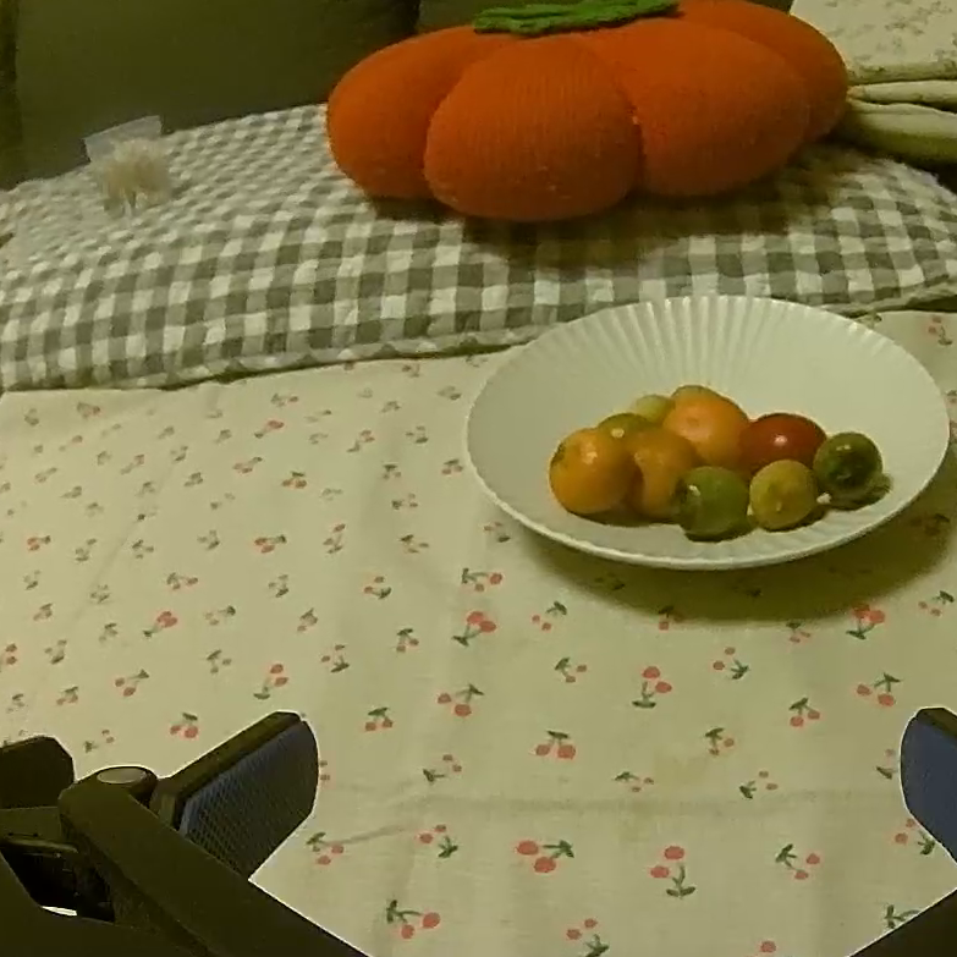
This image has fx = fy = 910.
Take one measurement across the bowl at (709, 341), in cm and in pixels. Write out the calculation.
Real span ≈ 20.8 cm
Edge pixels: (466, 433), (949, 433)
Span in the image = 949 − 466 = 483 px
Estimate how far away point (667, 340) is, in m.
0.47
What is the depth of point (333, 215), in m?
0.57
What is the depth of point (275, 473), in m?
0.46
